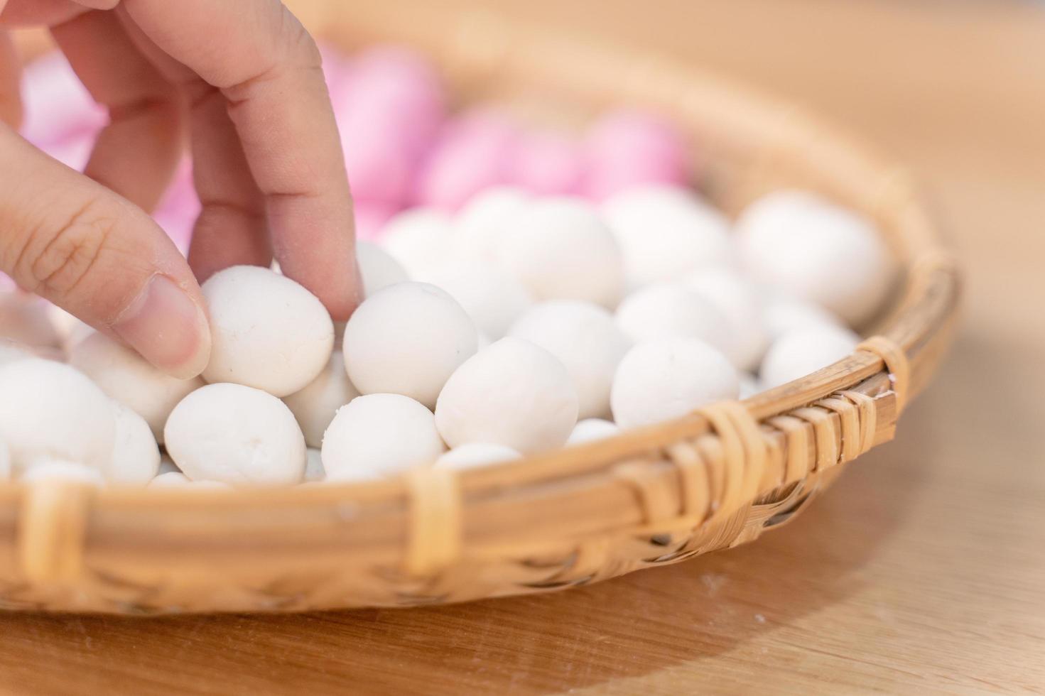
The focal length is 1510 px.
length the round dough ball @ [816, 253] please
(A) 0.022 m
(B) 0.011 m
A
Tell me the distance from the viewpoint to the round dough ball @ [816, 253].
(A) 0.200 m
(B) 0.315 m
A
